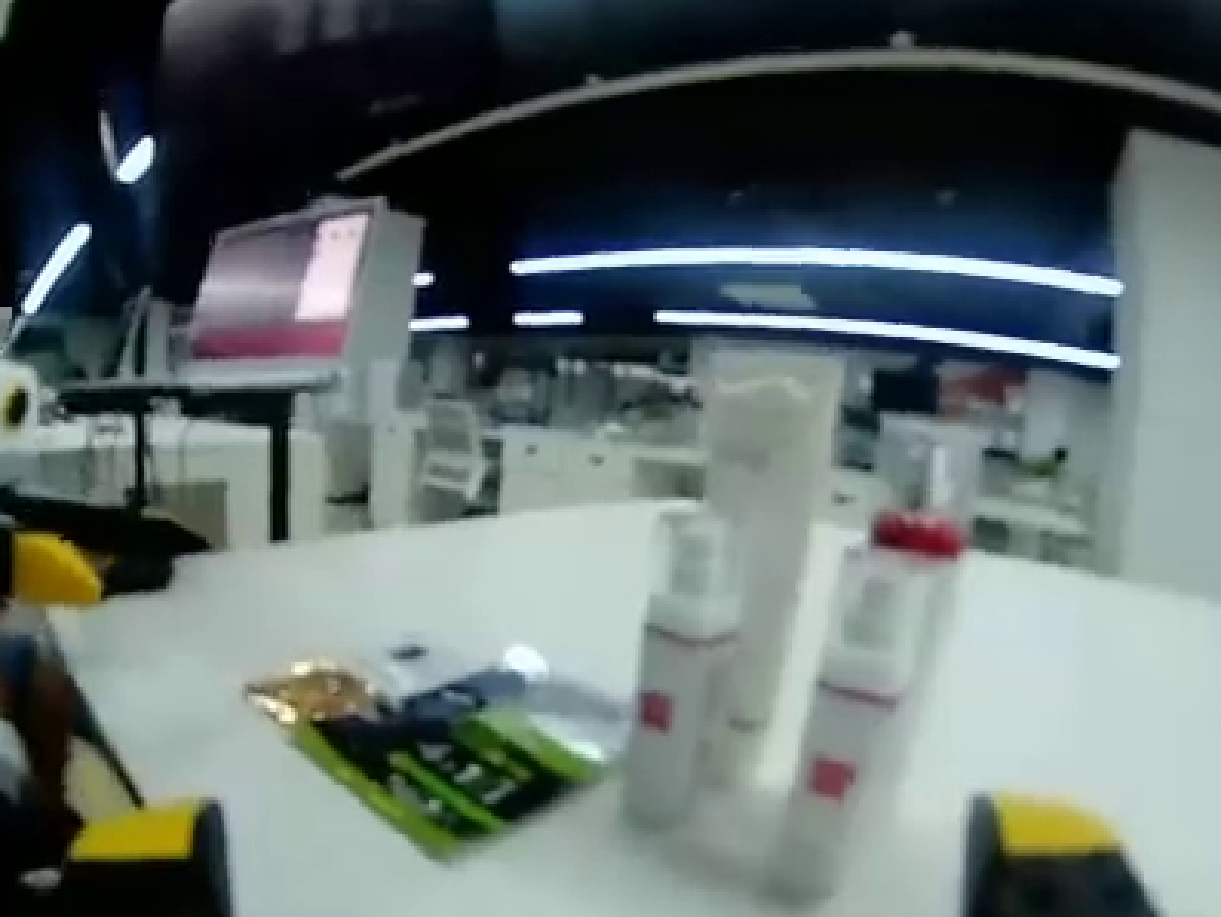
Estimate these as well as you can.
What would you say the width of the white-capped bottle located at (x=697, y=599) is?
3.1 cm
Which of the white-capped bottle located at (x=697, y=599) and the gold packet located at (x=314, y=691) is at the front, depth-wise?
the white-capped bottle
